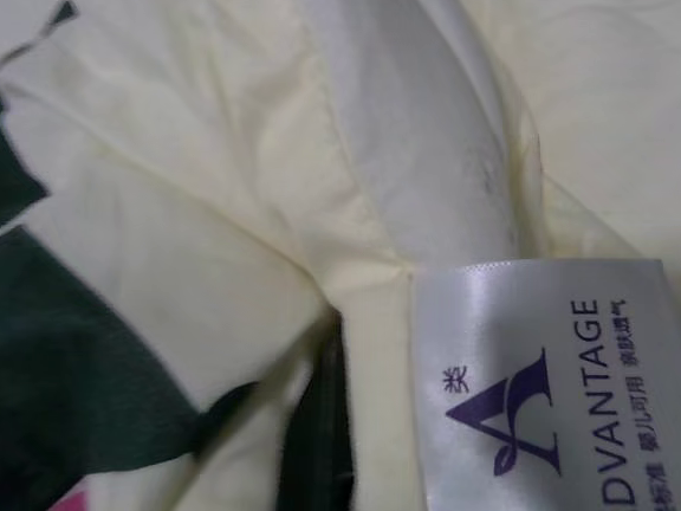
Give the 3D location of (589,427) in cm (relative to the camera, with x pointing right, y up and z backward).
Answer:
(3.2, -2.2, -6.0)

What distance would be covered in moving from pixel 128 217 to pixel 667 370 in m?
0.096

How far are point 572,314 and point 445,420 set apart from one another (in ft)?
0.079

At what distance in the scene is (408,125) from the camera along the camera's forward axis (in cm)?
8.3

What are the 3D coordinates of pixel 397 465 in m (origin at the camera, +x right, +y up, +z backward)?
(0.008, -0.030, -0.068)

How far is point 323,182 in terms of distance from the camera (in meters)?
0.090

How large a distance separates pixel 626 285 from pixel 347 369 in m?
0.044

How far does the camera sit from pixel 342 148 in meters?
0.083

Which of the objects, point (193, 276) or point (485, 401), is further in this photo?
point (193, 276)

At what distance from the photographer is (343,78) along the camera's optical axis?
82 millimetres

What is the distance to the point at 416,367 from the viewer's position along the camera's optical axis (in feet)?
0.247

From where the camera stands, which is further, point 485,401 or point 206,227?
point 206,227

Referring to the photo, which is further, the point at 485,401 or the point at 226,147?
the point at 226,147

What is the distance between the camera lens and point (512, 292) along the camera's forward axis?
0.234ft

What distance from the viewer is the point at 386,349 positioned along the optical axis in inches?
3.13

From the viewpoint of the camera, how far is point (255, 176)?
0.307 ft

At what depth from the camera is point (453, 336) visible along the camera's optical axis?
2.83 inches

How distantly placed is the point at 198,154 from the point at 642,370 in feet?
0.291

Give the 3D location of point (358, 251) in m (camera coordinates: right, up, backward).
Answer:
(0.004, 0.001, -0.093)

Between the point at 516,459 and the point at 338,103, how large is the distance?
0.061 meters
